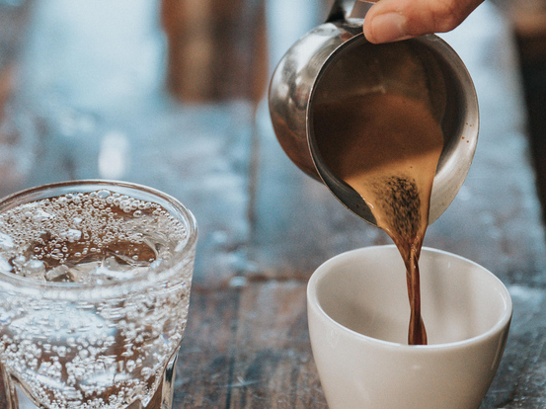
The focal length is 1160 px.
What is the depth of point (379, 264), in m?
0.414
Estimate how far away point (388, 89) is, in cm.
42.9
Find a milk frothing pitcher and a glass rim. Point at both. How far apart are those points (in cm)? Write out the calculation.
Milk frothing pitcher: pixel (362, 73), depth ≈ 42.7 cm
Glass rim: pixel (87, 185), depth ≈ 39.7 cm
Offset across the image ≈ 10.5 cm
Depth offset = 42.7 - 39.7 = 3.0 cm
Distance = sqrt(offset across the image^2 + depth offset^2) = sqrt(10.5^2 + 3.0^2) = 10.9 cm
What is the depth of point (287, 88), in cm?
41.7
